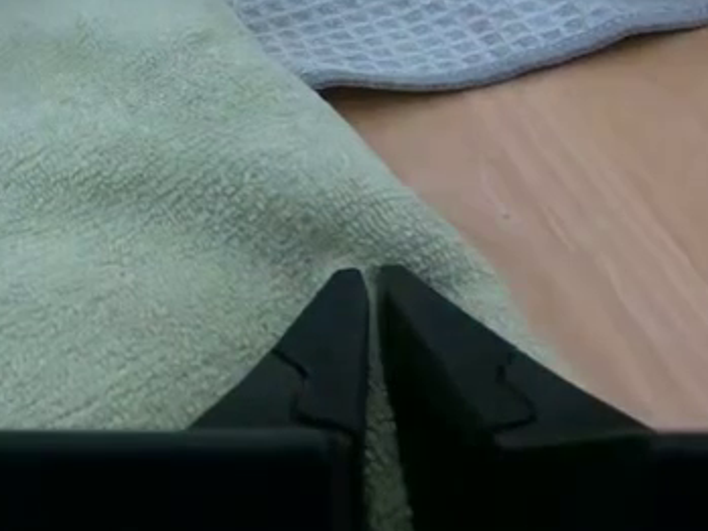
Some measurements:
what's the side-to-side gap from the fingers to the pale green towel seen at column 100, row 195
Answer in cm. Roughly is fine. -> It's 5 centimeters to the left.
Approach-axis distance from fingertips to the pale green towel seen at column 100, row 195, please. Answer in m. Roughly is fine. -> 0.03 meters.
